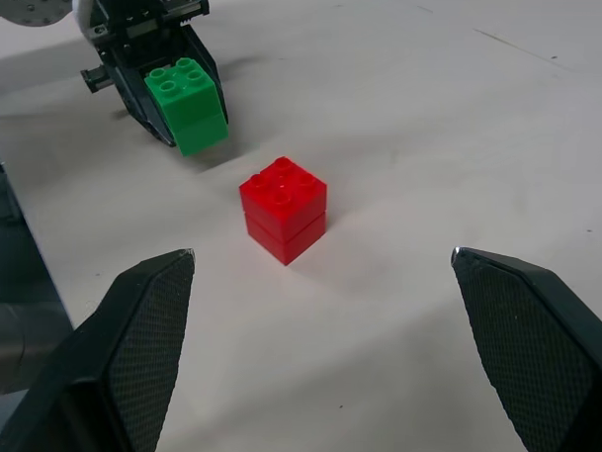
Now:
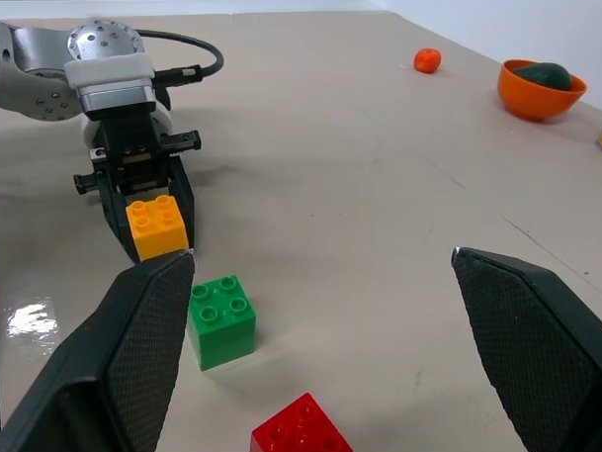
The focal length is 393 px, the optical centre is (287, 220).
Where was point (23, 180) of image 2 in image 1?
[2, 81]
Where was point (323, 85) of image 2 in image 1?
out of view
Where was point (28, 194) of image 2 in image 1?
[10, 91]
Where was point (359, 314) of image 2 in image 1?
[333, 120]
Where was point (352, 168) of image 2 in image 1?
[315, 15]
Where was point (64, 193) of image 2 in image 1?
[44, 84]
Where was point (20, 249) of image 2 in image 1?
[16, 132]
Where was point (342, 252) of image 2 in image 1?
[312, 79]
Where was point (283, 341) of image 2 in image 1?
[265, 151]
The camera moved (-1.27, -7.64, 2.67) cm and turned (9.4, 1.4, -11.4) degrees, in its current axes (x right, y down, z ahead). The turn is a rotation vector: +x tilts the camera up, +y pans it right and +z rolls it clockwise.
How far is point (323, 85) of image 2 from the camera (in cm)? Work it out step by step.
Match in image 1: out of view, so can't triangulate
Depth by eye ≈ 52.1 cm
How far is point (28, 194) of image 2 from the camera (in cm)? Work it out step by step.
Match in image 1: (10, 91)
Lens distortion: small
Corrected for the turn = (10, 91) rotated by (-9.4, -1.4, 11.4) degrees = (34, 107)
Parallax in y = 107 - 194 = -87 px
Pixels from centre = 107 - 220 = -113 px
Depth = (focal length × move down - pixels from centre × move ahead) / parallax = (393 × (-7.64) - (-113) × 2.67) / (-87) = (-3002.52 - (-301.71)) / (-87) = -2700.81 / (-87) = 31.0 cm
